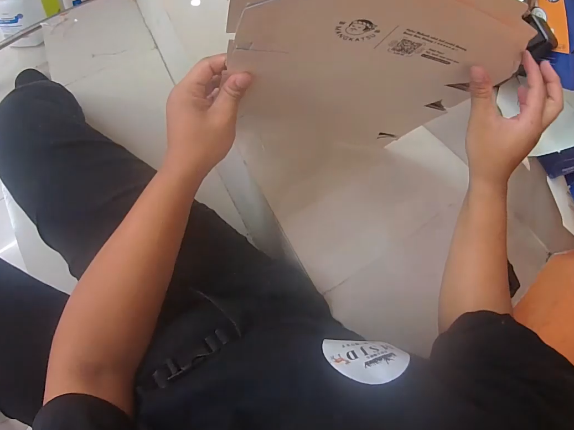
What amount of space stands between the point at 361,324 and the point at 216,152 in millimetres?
323

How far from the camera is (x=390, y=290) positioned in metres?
0.510

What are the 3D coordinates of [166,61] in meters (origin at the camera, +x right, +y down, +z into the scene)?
(-0.258, -0.325, 0.640)

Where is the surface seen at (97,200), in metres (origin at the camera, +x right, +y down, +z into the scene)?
(-0.220, -0.016, 0.354)

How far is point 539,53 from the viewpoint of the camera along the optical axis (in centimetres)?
38.6

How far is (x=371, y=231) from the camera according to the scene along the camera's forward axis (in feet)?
1.698

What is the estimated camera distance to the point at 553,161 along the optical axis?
447 mm

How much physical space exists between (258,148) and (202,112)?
176mm

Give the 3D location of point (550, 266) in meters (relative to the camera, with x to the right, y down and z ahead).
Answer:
(0.586, 0.118, 0.592)

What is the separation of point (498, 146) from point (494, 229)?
0.097m

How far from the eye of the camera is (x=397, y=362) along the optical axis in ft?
0.831

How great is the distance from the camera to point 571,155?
1.351ft

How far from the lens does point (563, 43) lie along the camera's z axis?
0.342 m

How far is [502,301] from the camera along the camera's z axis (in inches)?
13.80

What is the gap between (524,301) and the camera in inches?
22.29

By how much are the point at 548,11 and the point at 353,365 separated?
1.855 feet
